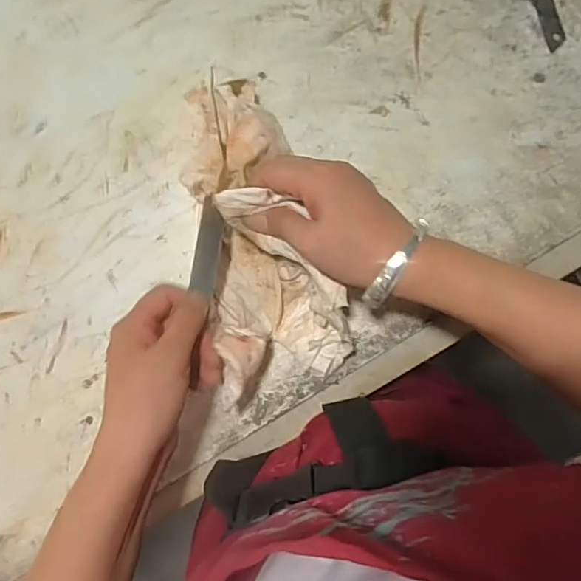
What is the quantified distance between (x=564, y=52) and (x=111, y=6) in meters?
0.38

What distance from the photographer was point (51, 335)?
0.42 metres

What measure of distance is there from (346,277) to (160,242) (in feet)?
0.59

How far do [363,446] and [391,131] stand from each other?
0.26 meters

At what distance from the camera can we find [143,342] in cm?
33.3

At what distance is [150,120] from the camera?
1.413 ft

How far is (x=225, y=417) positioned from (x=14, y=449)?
0.17 m

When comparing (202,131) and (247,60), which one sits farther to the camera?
(247,60)

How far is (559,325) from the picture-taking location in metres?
0.28

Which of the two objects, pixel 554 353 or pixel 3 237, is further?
pixel 3 237

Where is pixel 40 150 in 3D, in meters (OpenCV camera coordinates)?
(-0.205, -0.115, 0.434)

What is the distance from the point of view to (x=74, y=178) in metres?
0.43

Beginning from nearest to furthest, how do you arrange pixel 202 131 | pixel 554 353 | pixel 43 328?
pixel 554 353
pixel 202 131
pixel 43 328

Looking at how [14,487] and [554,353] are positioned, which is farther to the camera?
[14,487]

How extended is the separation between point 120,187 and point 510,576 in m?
0.38

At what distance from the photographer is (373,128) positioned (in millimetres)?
423

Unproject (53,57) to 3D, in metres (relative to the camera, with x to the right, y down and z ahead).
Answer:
(-0.195, -0.192, 0.437)

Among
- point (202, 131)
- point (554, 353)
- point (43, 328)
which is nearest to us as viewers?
point (554, 353)

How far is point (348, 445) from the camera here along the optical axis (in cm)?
30.9

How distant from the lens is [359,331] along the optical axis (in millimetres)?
412

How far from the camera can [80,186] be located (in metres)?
0.43

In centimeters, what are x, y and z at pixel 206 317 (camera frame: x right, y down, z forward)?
(-5.8, 1.8, 35.8)

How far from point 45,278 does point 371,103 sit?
0.991ft
